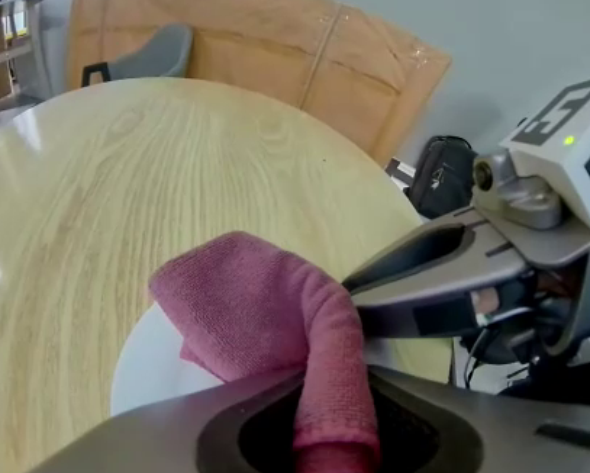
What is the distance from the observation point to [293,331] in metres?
0.11

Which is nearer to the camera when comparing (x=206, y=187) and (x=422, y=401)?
(x=422, y=401)

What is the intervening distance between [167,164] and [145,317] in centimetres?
14.6

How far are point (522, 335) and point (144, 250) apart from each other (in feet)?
0.77

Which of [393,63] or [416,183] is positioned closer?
[393,63]

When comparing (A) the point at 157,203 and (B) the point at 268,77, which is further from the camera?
(B) the point at 268,77

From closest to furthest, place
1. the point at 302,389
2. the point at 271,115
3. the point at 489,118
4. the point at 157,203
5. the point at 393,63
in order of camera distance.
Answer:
the point at 302,389
the point at 157,203
the point at 271,115
the point at 393,63
the point at 489,118

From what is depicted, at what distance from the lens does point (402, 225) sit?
0.825ft

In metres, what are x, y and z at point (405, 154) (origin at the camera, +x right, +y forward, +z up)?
(0.542, 0.987, 0.427)

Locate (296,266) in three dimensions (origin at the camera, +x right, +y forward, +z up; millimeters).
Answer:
(1, 128, -17)

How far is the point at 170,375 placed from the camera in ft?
0.34

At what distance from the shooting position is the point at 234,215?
178 millimetres

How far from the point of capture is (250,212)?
0.18 metres

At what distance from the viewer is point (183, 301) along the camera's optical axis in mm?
107

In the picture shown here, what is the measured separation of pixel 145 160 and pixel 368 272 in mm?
222

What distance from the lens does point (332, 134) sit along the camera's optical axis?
14.95 inches

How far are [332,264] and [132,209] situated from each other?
163 millimetres

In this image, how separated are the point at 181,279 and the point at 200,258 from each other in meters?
0.01

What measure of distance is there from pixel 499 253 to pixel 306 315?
100 millimetres

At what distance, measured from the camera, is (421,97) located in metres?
0.63

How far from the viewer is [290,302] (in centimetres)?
11.8

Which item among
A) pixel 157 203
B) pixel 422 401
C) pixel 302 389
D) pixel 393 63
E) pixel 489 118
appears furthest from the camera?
pixel 489 118

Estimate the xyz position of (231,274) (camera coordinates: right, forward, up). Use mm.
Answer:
(-35, 118, -20)
